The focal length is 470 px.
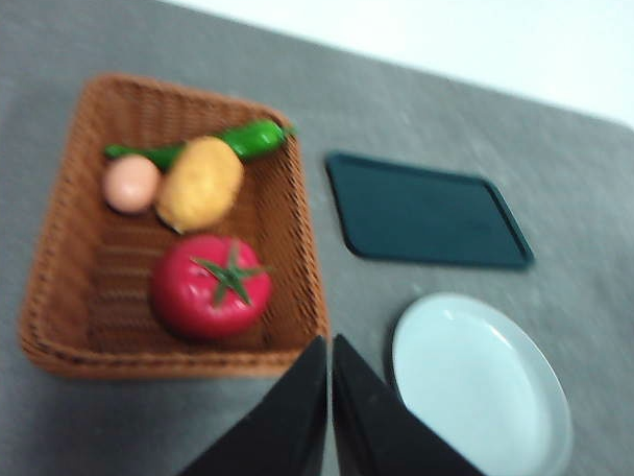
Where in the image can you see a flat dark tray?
(427, 213)

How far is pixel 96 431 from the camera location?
316 mm

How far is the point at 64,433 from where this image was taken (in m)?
0.308

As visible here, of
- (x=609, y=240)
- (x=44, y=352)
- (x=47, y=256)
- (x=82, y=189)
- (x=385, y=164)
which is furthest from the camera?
(x=609, y=240)

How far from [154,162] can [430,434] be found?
1.327 ft

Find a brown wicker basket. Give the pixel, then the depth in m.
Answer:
(51, 287), 0.302 m

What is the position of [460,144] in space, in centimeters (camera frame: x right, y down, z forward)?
(22.5, -14.7, 73.9)

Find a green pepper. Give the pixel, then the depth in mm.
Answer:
(250, 141), 459 mm

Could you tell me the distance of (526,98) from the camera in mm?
961

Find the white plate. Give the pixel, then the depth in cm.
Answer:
(479, 385), 45.2 cm

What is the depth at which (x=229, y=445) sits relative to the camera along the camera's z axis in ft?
0.249

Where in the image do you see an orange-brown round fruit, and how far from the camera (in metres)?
[199,184], 0.386 metres

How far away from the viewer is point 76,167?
0.362m

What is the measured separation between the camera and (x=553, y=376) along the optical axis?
47.5 cm

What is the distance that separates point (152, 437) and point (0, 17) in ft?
1.609

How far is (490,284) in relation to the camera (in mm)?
556

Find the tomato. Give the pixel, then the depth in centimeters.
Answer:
(210, 285), 32.7 centimeters

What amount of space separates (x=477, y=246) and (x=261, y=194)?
28.3cm

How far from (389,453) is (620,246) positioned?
802mm

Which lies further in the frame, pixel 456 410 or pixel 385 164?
pixel 385 164

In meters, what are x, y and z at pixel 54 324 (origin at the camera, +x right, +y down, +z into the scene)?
(-0.163, 0.054, 0.302)

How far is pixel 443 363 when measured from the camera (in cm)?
45.2

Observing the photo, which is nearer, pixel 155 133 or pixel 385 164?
pixel 155 133
